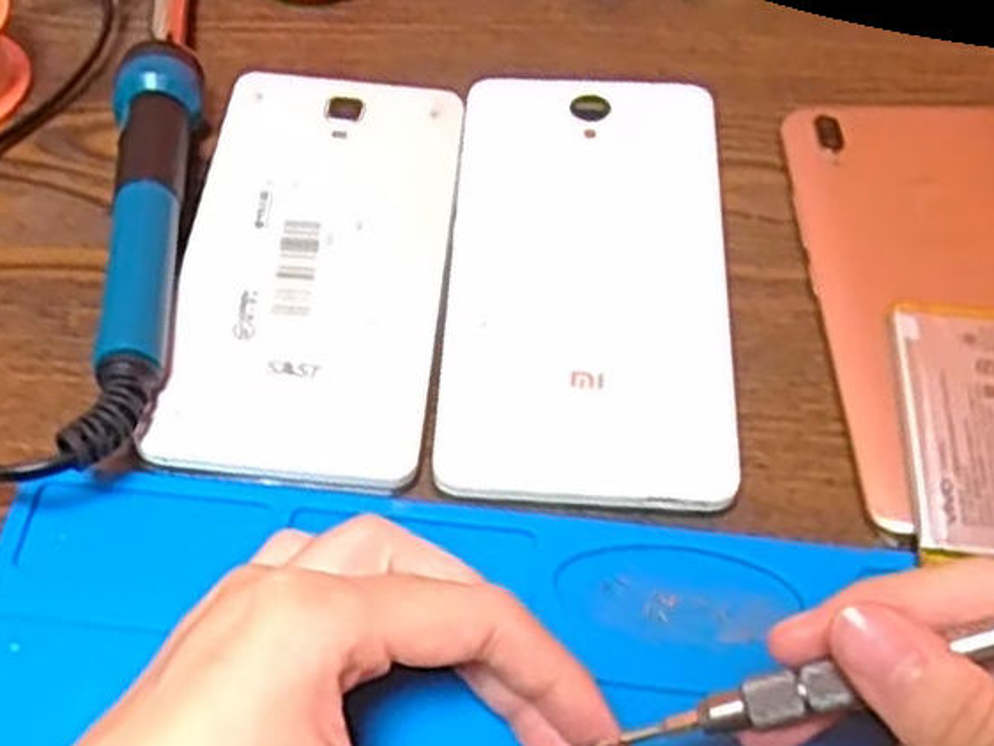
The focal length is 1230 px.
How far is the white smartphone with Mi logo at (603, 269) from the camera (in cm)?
34.2
